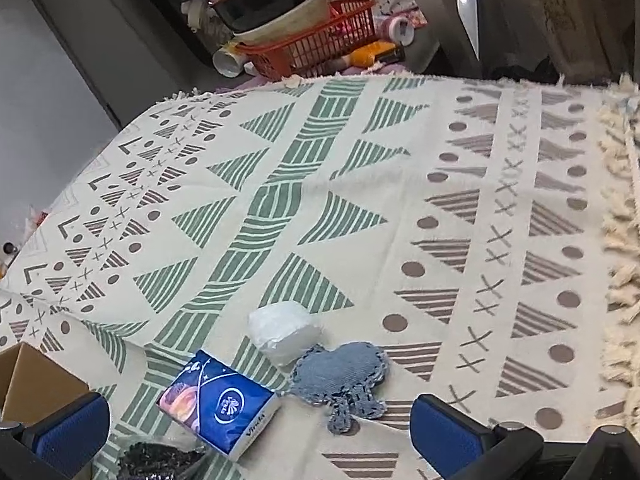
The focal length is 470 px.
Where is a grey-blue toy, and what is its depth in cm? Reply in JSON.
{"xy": [340, 378], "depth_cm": 29.1}
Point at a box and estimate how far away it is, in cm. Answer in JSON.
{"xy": [17, 380], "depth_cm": 31.6}
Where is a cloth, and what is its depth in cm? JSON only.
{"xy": [463, 227], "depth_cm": 34.4}
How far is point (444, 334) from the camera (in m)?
0.302
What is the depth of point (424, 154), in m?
0.405
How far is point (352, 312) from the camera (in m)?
0.340
